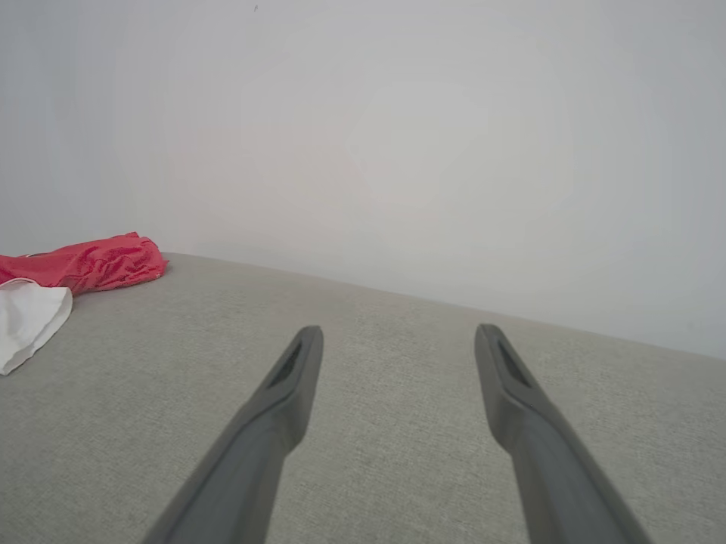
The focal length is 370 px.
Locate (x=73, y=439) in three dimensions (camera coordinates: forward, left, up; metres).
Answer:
(0.286, 0.215, -0.125)

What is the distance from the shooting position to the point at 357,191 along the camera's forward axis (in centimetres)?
58.7

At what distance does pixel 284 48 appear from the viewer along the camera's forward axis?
1.756ft

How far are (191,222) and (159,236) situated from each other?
0.354 feet

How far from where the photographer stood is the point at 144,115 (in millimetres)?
689

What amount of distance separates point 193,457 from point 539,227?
47.4 cm

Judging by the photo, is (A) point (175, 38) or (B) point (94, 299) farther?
(A) point (175, 38)

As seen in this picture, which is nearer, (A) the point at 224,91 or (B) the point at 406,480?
(B) the point at 406,480

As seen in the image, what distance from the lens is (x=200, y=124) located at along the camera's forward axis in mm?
650

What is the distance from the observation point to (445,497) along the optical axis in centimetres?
22.6

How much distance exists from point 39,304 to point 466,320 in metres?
0.458

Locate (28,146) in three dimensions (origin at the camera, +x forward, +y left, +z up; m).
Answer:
(0.855, 0.745, 0.281)

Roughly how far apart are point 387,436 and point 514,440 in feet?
0.691

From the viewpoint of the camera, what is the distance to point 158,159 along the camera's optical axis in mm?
722

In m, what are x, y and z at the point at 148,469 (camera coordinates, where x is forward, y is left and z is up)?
(0.259, 0.144, -0.134)

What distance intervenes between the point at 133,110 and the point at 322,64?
0.397m

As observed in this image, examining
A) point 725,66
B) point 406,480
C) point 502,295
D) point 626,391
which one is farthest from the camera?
point 502,295

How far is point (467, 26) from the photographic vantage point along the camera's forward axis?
43.6 cm

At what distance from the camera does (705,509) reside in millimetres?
208

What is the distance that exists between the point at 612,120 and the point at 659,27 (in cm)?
10.0

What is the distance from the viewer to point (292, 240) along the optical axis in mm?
679

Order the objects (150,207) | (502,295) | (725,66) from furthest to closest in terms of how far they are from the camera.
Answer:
(150,207) > (502,295) > (725,66)

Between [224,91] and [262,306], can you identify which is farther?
[224,91]
